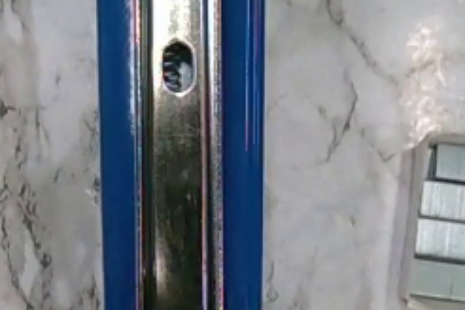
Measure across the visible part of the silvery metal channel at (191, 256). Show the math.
True size ≈ 1.5 cm
Edge pixels: (141, 257), (221, 256)
Size in the image = sqrt((221 - 141)^2 + (257 - 256)^2) = 80 px
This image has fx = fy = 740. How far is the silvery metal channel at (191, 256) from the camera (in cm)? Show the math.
Depth = focal length * true size / size in the image = 740 * 1.5 / 80 = 13.9 cm
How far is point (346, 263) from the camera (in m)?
0.258
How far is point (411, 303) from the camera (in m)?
0.253
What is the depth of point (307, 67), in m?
0.261
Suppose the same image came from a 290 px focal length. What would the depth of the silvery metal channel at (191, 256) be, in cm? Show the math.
Depth = focal length * true size / size in the image = 290 * 1.5 / 80 = 5.4 cm
